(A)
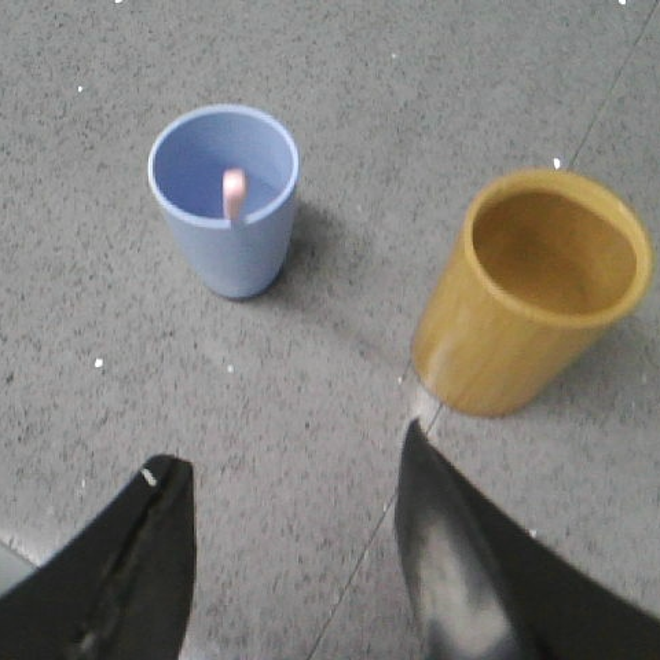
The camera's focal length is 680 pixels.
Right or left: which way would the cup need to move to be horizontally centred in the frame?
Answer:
left
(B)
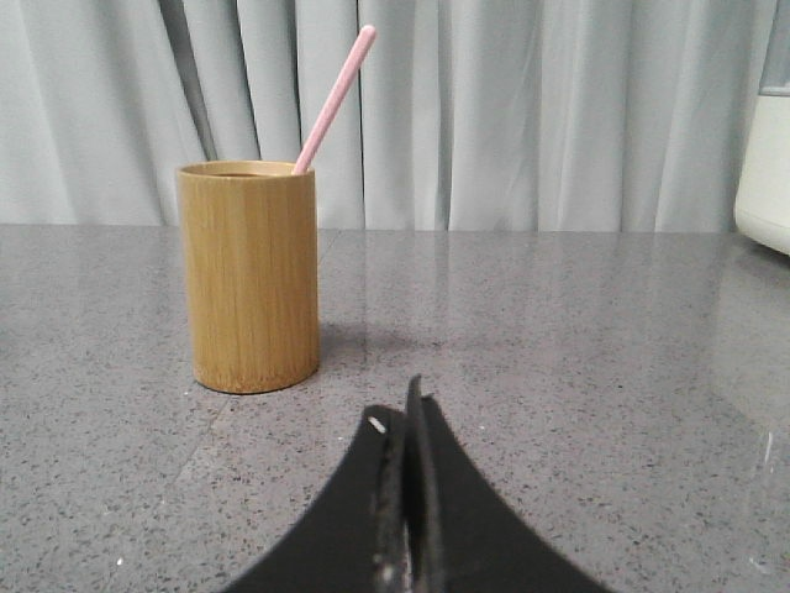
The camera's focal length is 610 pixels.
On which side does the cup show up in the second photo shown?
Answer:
left
